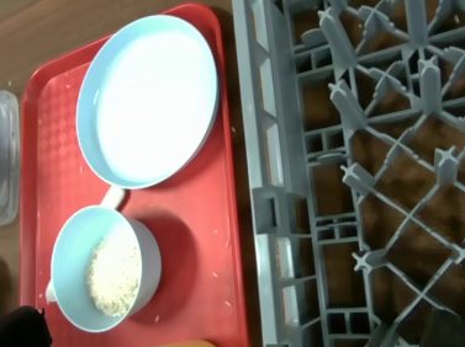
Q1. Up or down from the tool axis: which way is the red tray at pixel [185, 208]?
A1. For pointing at the red tray at pixel [185, 208], the required vertical shift in the gripper's own frame is down.

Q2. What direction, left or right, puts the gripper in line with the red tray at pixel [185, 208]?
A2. To bring the tool in line with the red tray at pixel [185, 208], nudge it left.

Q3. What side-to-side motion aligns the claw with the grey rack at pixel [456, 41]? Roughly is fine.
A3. The horizontal offset in the image from the tool tip to the grey rack at pixel [456, 41] is 16 centimeters right.

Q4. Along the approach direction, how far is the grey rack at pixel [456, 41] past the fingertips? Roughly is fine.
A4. Only counting the approach direction, the grey rack at pixel [456, 41] is forward of the fingertip plane by 24 centimeters.

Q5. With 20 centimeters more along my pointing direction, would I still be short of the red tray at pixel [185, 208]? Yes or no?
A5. yes

